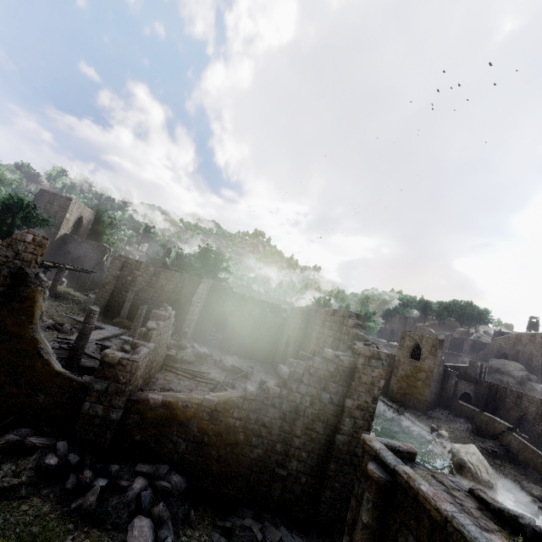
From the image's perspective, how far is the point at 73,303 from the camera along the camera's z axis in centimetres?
2728

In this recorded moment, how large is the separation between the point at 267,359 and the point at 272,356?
775mm

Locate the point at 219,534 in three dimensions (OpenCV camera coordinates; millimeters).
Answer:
(-1734, 8928, 9172)

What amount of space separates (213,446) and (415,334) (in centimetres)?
4330

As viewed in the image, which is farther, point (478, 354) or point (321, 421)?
point (478, 354)

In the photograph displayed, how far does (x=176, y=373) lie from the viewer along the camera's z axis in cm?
1748

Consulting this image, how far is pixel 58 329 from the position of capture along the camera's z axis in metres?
19.3

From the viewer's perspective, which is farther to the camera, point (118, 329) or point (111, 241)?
point (111, 241)

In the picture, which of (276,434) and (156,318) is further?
(156,318)

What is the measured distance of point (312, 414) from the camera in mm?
11242

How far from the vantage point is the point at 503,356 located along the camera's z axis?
2965 inches

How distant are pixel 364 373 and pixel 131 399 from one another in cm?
932

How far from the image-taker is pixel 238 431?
1081 cm

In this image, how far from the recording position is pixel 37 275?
1068 cm

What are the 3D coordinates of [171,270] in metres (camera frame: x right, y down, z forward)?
(-11.33, -0.05, 30.84)

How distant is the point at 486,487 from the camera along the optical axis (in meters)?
24.2

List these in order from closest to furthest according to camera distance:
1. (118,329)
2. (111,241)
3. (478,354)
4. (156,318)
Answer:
(156,318) → (118,329) → (111,241) → (478,354)

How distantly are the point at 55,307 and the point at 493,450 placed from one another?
159 feet

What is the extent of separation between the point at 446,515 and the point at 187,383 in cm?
1452

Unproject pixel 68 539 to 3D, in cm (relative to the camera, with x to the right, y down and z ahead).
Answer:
(-536, 709, 716)

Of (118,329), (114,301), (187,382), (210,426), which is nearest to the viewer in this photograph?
(210,426)

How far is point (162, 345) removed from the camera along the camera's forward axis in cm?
1545

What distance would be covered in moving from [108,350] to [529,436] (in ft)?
176
